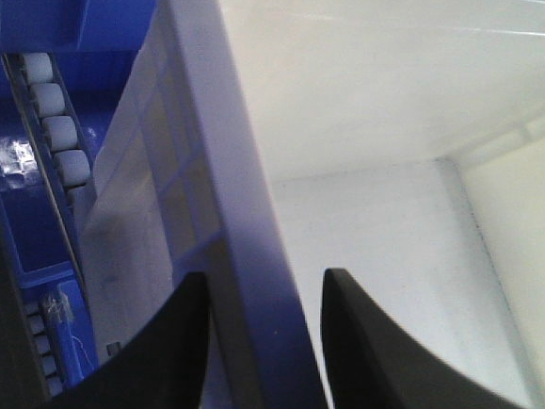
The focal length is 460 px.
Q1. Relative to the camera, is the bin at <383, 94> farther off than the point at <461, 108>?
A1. No.

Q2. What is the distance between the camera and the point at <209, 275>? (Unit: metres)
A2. That's 0.117m.

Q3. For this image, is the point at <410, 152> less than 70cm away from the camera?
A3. Yes.

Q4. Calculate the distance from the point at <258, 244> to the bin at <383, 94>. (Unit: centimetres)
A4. approx 16.8cm

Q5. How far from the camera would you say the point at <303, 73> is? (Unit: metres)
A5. Looks like 0.197m.

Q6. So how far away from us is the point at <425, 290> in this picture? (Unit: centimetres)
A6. That's 39.0cm.

